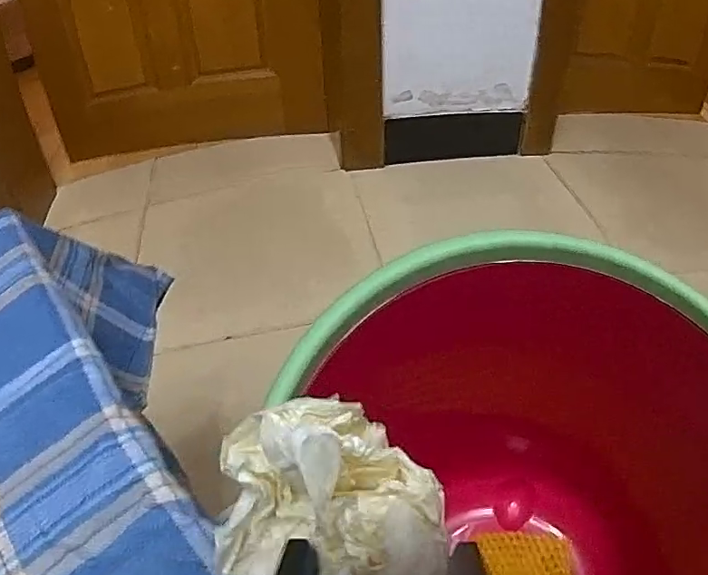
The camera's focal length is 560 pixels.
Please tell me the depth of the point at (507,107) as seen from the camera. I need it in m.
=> 1.288 metres
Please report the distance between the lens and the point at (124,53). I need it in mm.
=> 1301 millimetres
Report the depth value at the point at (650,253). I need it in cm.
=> 110.1 centimetres
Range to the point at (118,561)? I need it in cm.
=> 14.5 centimetres
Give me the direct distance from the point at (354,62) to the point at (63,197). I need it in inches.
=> 33.6 inches
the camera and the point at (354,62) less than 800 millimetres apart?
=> No
